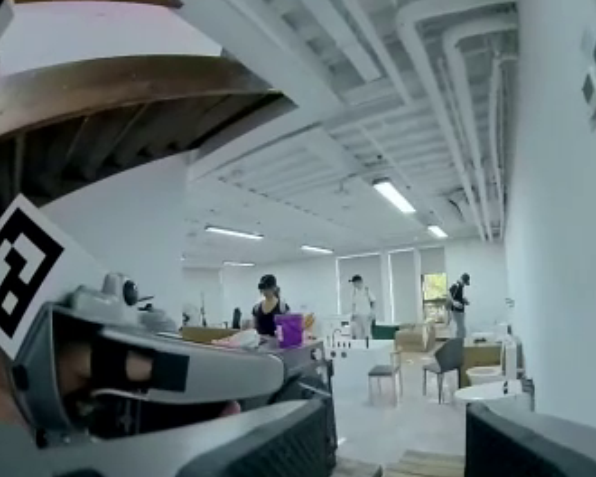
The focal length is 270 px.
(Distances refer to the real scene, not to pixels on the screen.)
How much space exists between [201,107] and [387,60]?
1162mm

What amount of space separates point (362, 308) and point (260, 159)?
8.788 ft

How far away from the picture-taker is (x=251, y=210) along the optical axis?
3.869 metres

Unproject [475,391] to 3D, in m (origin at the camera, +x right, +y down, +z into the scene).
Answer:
(1.386, 1.270, 1.684)

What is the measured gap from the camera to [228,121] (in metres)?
2.247

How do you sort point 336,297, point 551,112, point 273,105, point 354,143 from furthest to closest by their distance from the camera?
point 336,297, point 354,143, point 273,105, point 551,112

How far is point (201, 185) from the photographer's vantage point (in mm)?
3360

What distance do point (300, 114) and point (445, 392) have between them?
10.656 feet

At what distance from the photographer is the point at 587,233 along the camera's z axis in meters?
0.454

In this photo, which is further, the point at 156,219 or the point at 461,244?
the point at 461,244

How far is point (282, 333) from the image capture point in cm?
145.4

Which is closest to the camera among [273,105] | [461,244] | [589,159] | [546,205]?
[589,159]

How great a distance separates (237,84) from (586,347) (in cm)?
190.0

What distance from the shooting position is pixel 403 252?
420.6cm

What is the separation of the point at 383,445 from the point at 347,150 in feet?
9.120

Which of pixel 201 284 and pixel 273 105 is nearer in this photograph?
pixel 273 105

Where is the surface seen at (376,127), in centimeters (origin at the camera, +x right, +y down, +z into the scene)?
(60.7, -94.6, 217.6)

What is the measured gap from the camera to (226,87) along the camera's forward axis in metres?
1.387

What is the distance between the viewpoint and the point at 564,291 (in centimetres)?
68.9

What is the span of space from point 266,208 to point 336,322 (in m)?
2.016

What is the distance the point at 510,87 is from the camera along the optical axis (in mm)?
1287

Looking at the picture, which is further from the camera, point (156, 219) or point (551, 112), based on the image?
point (156, 219)

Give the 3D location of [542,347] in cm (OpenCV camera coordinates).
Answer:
(142.0, 65.0, 109.6)
